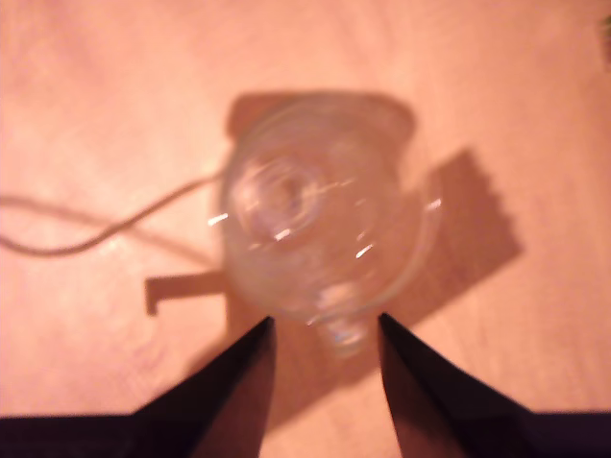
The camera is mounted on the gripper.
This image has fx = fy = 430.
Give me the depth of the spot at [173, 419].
7.0 cm.
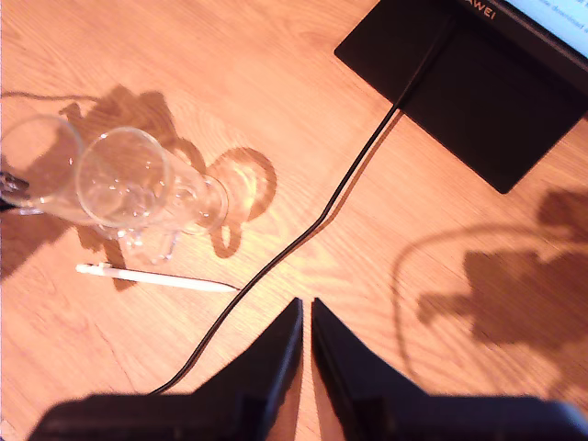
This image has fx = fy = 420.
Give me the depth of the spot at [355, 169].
34.9 cm.
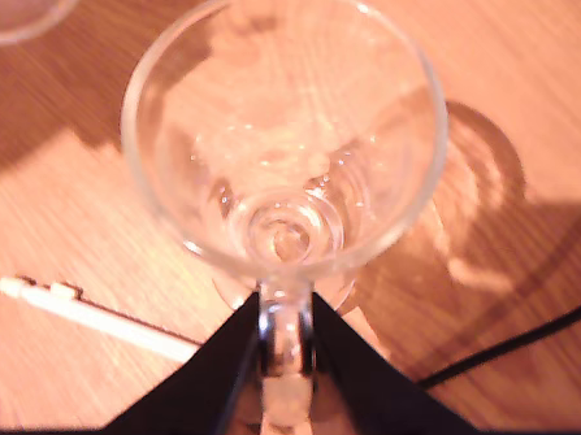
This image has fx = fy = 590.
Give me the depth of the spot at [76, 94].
25.9 cm.
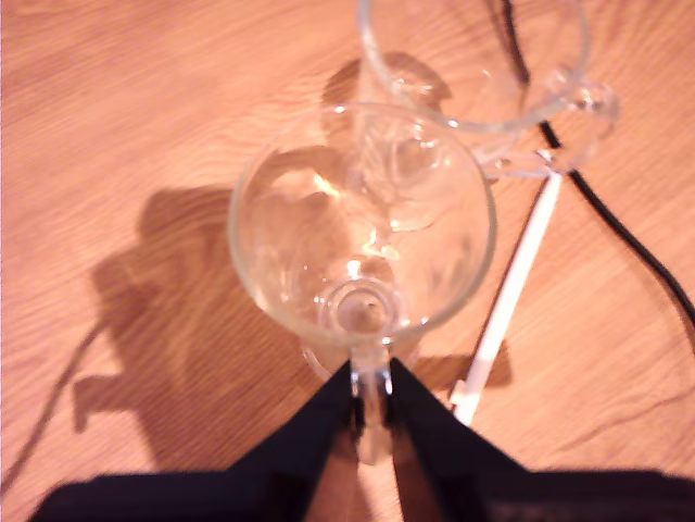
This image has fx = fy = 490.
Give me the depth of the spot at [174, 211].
22.8 cm.
